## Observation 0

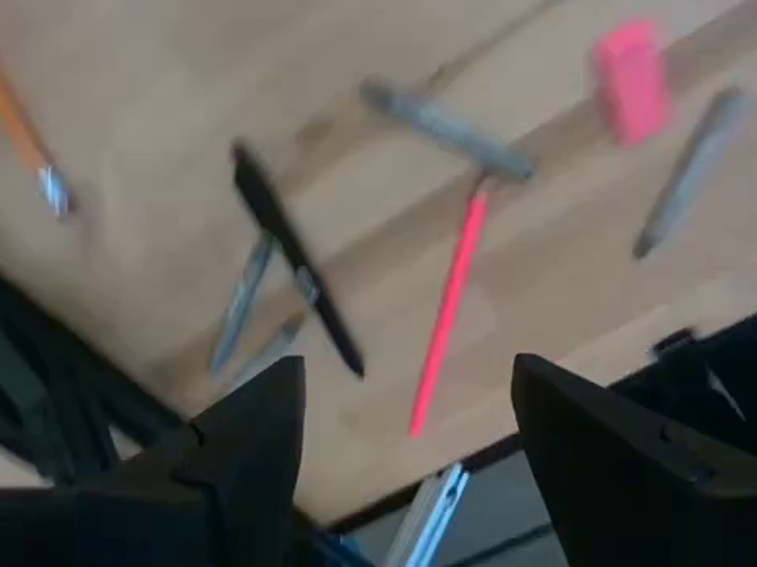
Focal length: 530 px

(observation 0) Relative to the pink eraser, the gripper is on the left.
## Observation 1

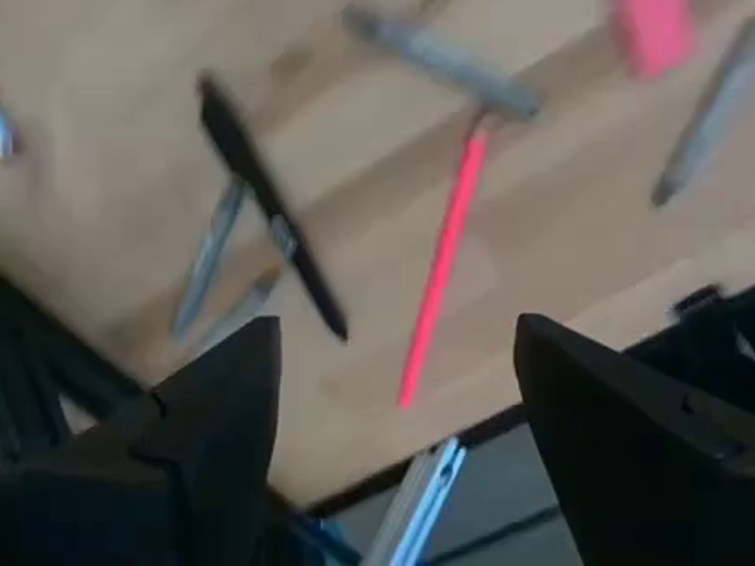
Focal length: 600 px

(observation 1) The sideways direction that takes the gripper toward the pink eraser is right.
